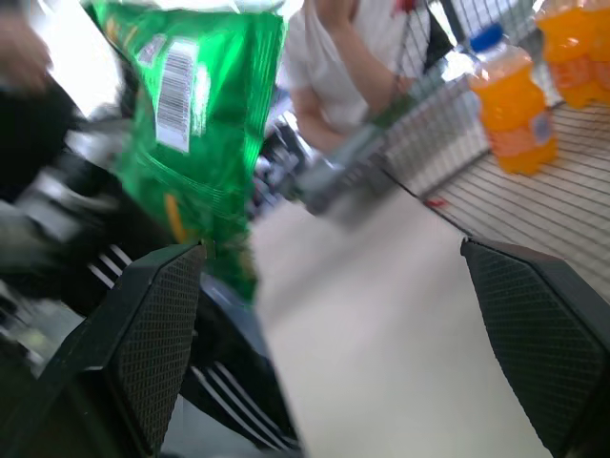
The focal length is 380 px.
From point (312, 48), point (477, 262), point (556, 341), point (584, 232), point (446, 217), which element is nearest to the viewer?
point (556, 341)

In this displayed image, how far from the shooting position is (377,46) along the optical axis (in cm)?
90.2

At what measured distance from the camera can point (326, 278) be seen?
0.468 m

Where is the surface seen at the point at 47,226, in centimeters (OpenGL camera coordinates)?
(-24.6, 0.2, -36.0)

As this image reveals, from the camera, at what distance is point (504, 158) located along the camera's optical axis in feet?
1.318

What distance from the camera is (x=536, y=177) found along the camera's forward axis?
38.5 centimetres

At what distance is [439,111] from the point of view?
0.547 meters

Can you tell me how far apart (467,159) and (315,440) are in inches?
14.85

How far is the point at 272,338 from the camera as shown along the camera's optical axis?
0.438m

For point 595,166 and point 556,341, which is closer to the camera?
point 556,341

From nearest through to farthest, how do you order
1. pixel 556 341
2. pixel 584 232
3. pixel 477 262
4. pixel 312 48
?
pixel 556 341, pixel 477 262, pixel 584 232, pixel 312 48

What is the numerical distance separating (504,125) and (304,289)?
0.289 m

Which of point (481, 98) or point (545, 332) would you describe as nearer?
point (545, 332)

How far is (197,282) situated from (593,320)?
3.21 inches

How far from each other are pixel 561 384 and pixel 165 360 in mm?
73

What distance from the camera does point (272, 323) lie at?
0.461 meters

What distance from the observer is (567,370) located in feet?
0.209

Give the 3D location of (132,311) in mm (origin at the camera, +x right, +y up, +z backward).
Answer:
(-29, -14, -64)

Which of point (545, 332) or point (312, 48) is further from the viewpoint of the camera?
point (312, 48)

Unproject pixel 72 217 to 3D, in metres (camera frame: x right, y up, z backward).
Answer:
(-0.228, 0.011, -0.371)

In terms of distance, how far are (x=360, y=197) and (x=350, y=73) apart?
0.450m

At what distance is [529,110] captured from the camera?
35.7 cm

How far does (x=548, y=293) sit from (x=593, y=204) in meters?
0.331
